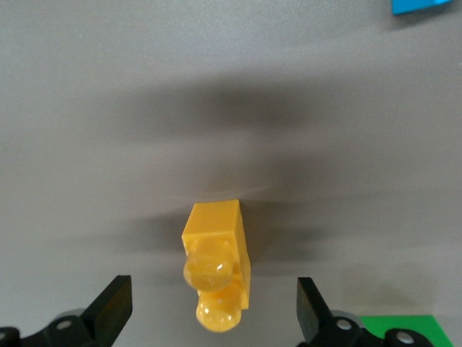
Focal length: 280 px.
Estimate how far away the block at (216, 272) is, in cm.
16.6
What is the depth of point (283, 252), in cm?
20.4
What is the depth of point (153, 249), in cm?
21.1
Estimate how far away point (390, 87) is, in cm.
15.1
